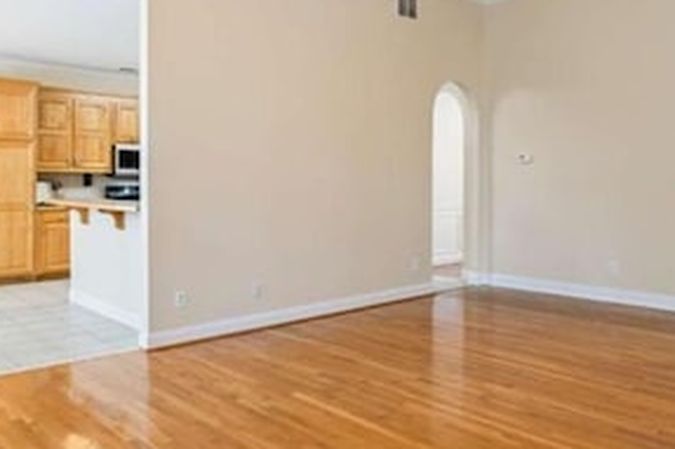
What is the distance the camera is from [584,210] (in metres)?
6.37

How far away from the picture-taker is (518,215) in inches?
273

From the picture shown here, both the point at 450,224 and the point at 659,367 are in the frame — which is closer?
the point at 659,367

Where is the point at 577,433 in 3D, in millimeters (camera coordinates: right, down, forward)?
(1188, 1020, 3118)

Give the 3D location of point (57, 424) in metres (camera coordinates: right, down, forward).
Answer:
(-1.43, 1.01, 3.28)

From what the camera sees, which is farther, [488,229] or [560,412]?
[488,229]

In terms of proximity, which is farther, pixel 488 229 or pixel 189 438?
pixel 488 229

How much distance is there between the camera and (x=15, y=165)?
25.6 feet

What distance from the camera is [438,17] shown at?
658 cm

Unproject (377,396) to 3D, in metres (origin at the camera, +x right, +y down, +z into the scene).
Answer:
(0.24, 0.98, 3.66)

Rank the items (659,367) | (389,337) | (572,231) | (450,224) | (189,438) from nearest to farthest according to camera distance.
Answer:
(189,438)
(659,367)
(389,337)
(572,231)
(450,224)

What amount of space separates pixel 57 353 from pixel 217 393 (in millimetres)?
1582

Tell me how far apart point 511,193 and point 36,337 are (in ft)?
16.2

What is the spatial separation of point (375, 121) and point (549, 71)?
210cm

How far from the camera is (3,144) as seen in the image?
25.2 feet

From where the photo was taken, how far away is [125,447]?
9.85ft

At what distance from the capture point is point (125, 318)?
5.44 m

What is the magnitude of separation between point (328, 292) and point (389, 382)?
1886mm

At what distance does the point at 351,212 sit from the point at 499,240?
2.16 meters

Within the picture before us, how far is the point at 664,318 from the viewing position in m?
5.50

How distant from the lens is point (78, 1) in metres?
5.31

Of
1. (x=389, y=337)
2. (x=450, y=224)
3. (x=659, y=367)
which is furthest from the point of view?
(x=450, y=224)

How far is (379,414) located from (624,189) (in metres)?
3.99
